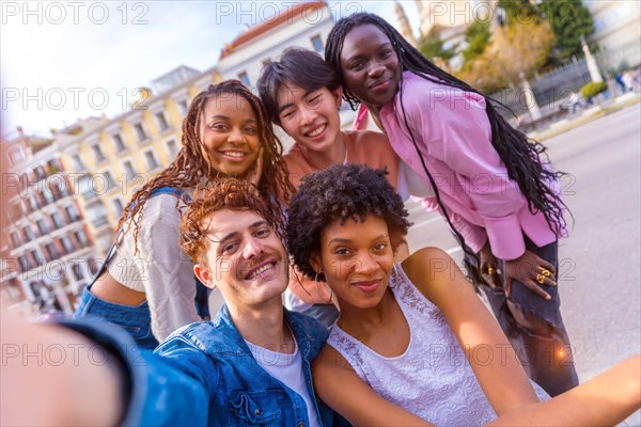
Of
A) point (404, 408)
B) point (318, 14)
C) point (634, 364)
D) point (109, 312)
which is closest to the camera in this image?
point (634, 364)

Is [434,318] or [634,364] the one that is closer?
[634,364]

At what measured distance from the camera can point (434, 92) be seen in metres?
1.95

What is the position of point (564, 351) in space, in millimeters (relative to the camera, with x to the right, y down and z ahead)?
(1123, 636, 2143)

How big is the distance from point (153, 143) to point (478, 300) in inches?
1224

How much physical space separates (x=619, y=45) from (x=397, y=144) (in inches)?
1264

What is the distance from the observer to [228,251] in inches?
64.0

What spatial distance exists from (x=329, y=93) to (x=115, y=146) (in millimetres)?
31990

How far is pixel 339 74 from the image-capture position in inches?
89.7

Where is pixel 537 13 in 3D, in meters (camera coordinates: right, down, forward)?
(13.25, -12.21, 28.39)

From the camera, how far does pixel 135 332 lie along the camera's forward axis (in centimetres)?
207

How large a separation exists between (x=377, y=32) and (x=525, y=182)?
3.07 feet

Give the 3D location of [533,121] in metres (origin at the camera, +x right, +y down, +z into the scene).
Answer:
(8.01, -3.47, 17.50)

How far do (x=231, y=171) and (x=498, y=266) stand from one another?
1336 millimetres

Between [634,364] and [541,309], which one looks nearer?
[634,364]

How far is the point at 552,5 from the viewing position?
1100 inches

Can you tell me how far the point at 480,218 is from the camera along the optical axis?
2088 mm

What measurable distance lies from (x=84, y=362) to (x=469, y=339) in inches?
50.8

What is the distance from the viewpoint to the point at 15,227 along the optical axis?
0.57 metres

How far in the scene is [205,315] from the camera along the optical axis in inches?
87.5

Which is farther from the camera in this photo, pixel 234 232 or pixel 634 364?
pixel 234 232

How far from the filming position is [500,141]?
2.05 metres

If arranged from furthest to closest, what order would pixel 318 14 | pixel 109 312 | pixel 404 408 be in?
pixel 318 14, pixel 109 312, pixel 404 408
